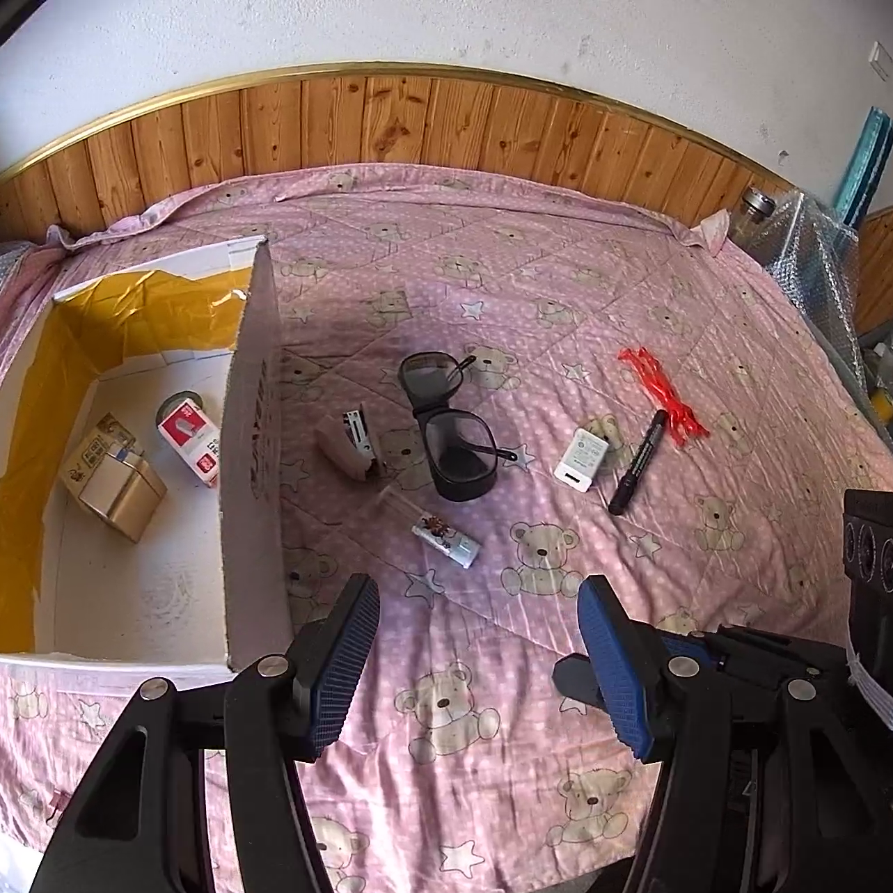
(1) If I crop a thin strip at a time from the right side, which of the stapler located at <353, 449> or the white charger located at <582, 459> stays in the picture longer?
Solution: The stapler
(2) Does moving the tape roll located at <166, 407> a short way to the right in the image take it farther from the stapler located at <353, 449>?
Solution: No
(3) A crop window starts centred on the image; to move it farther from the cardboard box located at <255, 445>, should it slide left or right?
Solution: Right
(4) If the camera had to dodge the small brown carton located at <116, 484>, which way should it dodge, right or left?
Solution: Right
